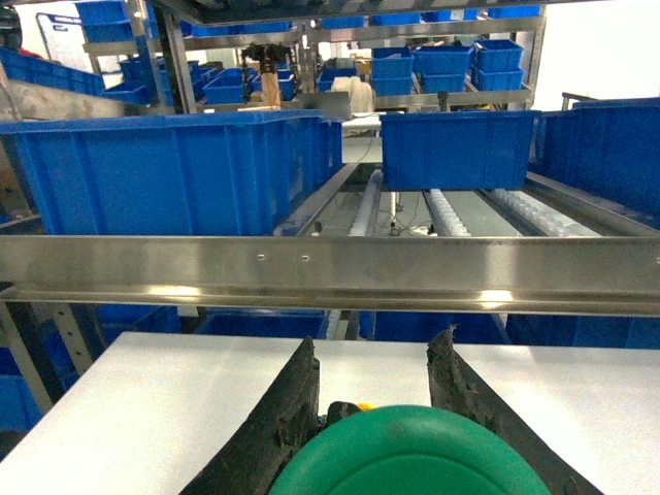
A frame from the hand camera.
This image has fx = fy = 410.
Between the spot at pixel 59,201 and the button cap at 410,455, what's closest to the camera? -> Closer: the button cap at 410,455
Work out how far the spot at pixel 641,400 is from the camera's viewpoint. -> 48.1 centimetres, roughly.
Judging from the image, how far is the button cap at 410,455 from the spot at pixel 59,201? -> About 62.1 centimetres.
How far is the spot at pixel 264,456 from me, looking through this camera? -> It's 6.4 centimetres away.
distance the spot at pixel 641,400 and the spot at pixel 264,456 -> About 57.2 centimetres apart.
